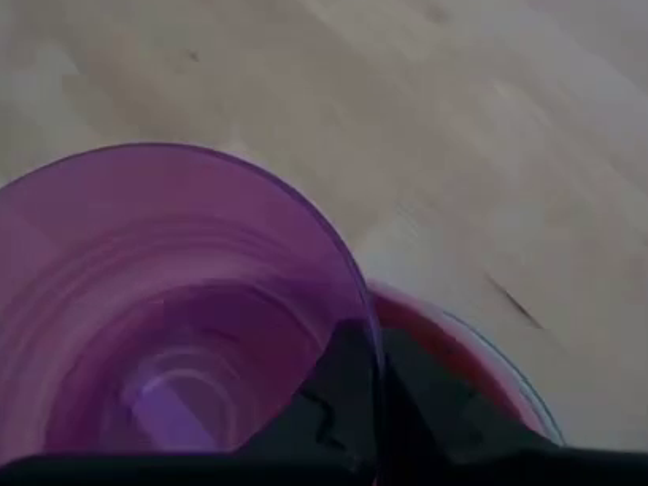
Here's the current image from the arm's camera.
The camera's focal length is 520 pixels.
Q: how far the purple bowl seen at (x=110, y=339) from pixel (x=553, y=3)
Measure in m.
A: 0.297m
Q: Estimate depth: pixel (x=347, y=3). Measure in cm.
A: 32.3cm
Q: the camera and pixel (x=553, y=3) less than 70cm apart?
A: Yes
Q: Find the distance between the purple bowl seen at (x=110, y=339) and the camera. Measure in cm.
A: 14.8cm
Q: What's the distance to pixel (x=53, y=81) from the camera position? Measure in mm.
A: 346mm
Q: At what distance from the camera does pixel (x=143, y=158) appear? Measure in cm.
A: 13.5cm
